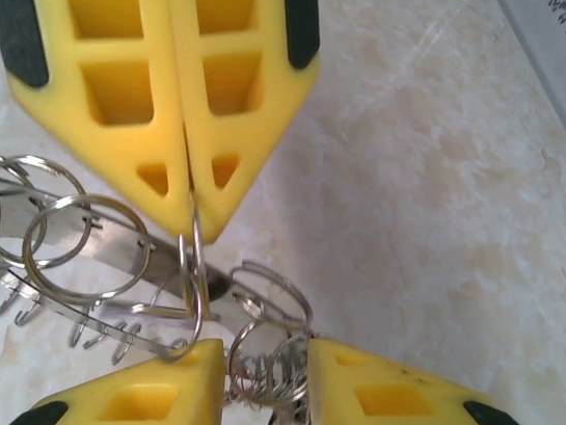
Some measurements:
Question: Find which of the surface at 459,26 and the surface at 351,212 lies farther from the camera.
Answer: The surface at 459,26 is further.

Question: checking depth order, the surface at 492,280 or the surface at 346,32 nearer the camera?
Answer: The closer one is the surface at 492,280.

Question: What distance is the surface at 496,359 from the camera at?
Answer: Around 14.4 in.

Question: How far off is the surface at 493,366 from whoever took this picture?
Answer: About 14.2 in.

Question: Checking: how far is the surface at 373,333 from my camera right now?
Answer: I'd estimate 13.3 in.

